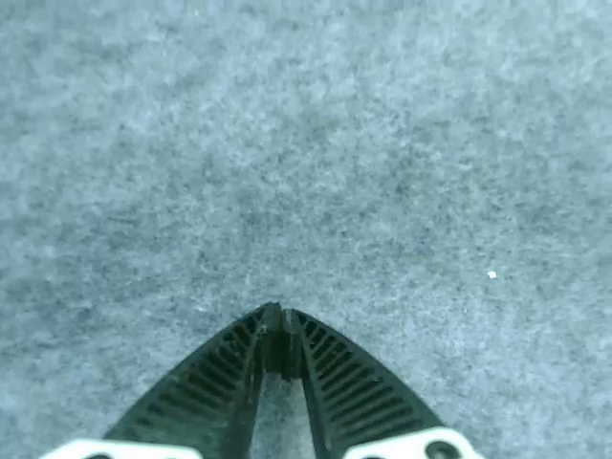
Along the camera's viewing axis, point (360,104) is fourteen centimetres out.
Along the camera's viewing axis, point (445,376) is fourteen centimetres out.
Along the camera's viewing axis, point (49,335) is thirteen centimetres out.
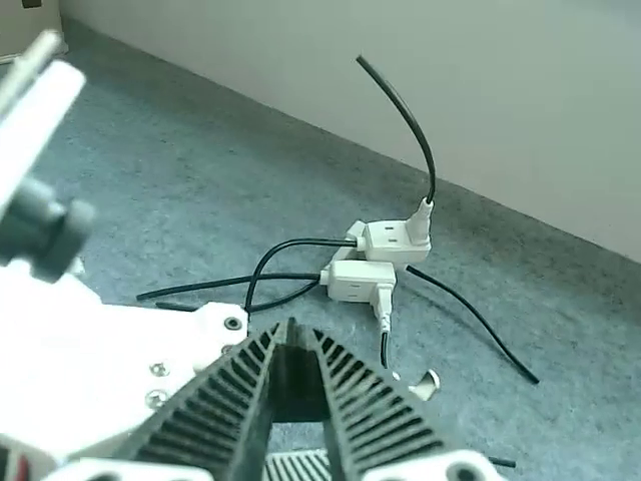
Along the camera's viewing axis, point (303,233) is forty-two centimetres out.
Along the camera's viewing axis, point (182,434) is eight centimetres out.
Along the camera's viewing axis, point (438,456) is eight centimetres out.
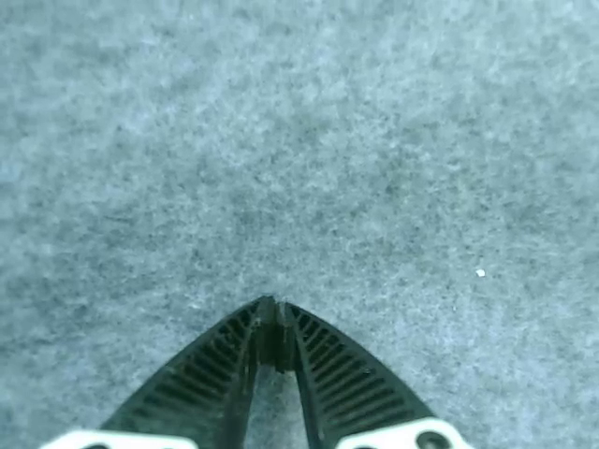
Along the camera's viewing axis, point (468,30) is thirteen centimetres out.
Along the camera's viewing axis, point (368,179) is thirteen centimetres out.
Along the camera's viewing axis, point (191,381) is nine centimetres out.
